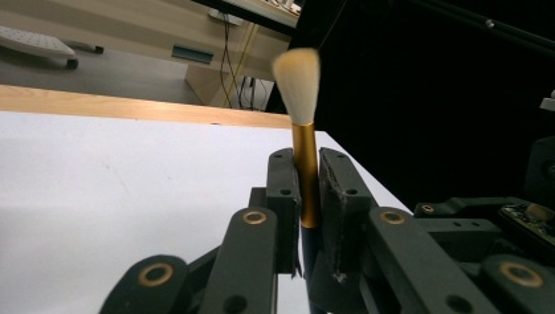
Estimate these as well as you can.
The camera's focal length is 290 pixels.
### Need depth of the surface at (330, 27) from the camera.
4.4 ft

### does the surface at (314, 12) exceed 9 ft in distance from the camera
No

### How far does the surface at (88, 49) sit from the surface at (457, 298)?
7.3 ft

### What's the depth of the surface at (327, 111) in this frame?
5.5 ft

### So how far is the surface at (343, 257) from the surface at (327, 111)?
5.4 ft

